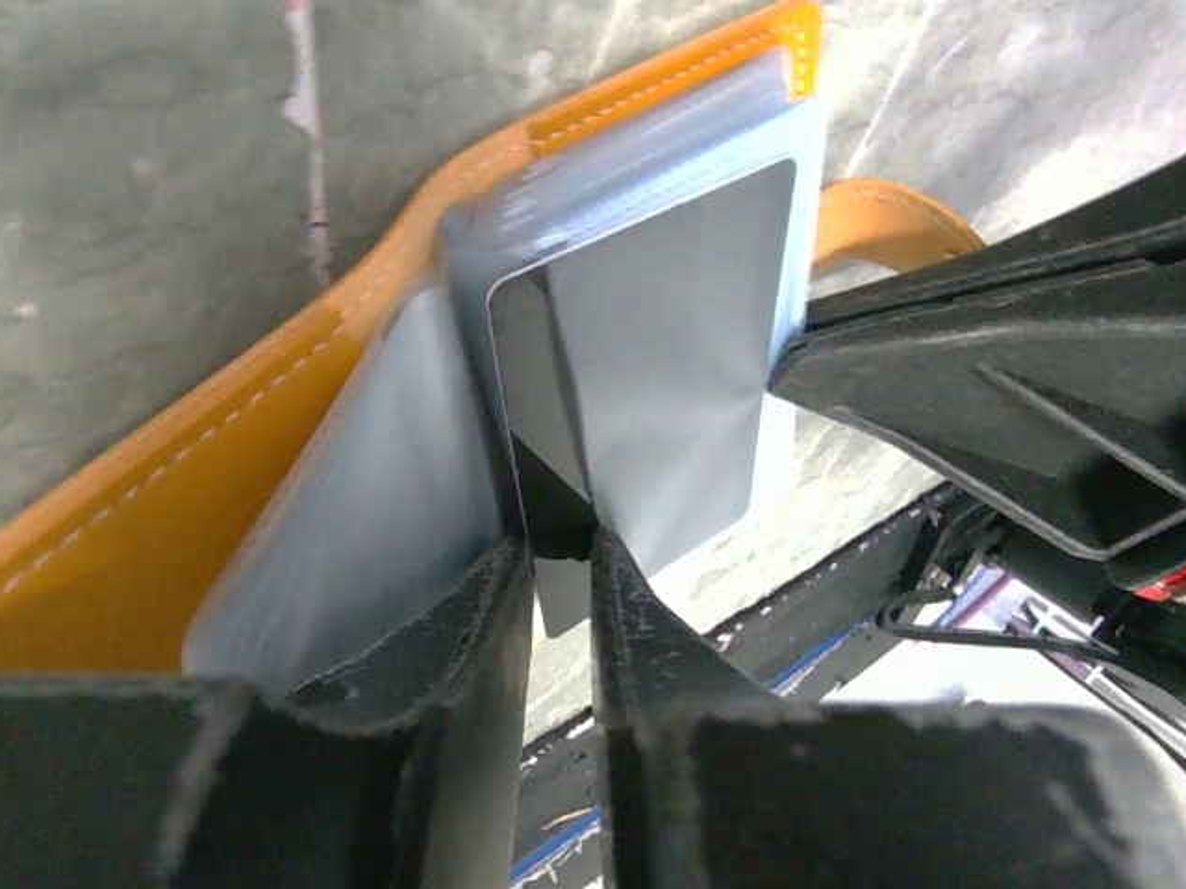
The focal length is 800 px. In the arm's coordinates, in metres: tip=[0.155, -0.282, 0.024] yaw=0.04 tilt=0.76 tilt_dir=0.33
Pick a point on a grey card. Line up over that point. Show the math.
Grey card: at (673, 352)
Spot straight below the gripper: (513, 501)
Offset right in the image ≈ 0.020 m
Offset up in the image ≈ 0.036 m
Image right, in the arm's axes = (cos(yaw), sin(yaw)) = (cos(0.04), sin(0.04)) = (0.999, 0.040)
Image up, in the arm's axes = (-sin(yaw), cos(yaw)) = (-0.040, 0.999)
Move = offset right × image right + offset up × image up = 0.020 × (0.999, 0.040) + 0.036 × (-0.040, 0.999) = (0.019, 0.037) m
Goal = tip + move = (0.155, -0.282) + (0.019, 0.037) = (0.174, -0.245) m
Distance to move = √(0.019² + 0.037²) = 0.042 m
Already lined up (within 0.02 m)? 0.042 ≥ 0.02, so no
